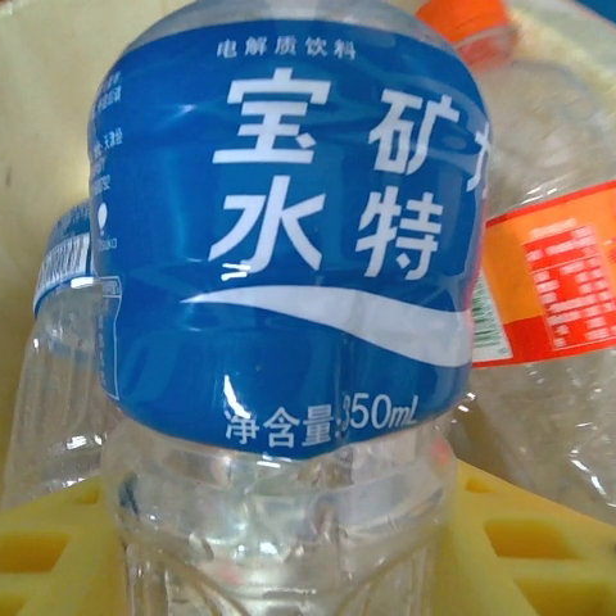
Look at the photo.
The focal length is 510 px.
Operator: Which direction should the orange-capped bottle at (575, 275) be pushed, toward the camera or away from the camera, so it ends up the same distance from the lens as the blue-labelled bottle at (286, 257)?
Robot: toward the camera
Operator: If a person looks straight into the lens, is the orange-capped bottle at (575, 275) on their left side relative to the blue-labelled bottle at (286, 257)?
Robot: yes
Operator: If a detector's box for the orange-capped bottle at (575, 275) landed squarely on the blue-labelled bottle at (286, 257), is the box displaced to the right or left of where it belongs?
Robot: left
